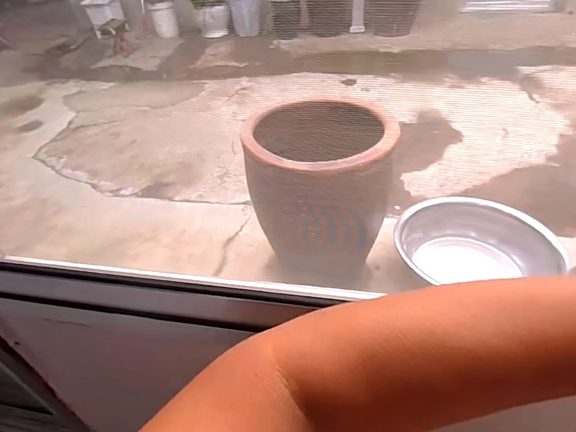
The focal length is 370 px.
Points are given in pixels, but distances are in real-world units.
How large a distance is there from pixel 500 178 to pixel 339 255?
1183 millimetres

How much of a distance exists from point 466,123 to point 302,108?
164.7 centimetres

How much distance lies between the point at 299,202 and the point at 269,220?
0.390ft

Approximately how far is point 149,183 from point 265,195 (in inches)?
44.68

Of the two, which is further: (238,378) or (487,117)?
(487,117)

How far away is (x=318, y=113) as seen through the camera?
4.021 ft

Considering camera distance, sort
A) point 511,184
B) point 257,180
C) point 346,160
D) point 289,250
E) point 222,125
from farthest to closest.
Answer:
point 222,125
point 511,184
point 289,250
point 257,180
point 346,160

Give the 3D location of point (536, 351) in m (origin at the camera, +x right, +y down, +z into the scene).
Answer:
(0.117, 0.064, 0.173)

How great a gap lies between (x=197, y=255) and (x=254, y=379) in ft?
4.89

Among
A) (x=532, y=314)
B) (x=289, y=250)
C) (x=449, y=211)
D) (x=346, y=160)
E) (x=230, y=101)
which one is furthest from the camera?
(x=230, y=101)

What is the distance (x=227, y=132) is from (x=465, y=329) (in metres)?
2.30

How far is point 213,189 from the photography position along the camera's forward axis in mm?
1940

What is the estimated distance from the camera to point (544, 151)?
2108mm

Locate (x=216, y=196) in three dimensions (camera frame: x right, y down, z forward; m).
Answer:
(-0.377, -0.101, 1.934)

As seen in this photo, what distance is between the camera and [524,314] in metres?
0.18

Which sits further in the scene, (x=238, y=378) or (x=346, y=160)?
(x=346, y=160)

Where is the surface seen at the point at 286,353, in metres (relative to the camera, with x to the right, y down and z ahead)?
(-0.001, 0.074, 0.199)

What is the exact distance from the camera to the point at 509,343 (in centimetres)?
17.7

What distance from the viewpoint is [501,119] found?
8.028 ft

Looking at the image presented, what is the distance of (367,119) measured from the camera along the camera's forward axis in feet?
4.12

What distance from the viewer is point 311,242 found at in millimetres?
1291

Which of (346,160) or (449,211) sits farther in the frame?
(449,211)

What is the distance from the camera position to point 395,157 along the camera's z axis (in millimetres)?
2055
